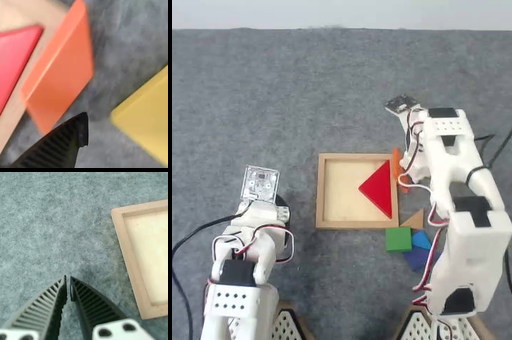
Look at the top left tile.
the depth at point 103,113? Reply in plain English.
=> Roughly 0.119 m.
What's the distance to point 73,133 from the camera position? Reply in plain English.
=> Close to 0.104 m.
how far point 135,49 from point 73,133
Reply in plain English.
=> Best guess: 0.050 m.
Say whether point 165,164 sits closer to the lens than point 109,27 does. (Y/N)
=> N
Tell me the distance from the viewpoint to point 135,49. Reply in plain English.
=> Close to 0.100 m.
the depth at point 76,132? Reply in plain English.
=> Looks like 0.108 m.
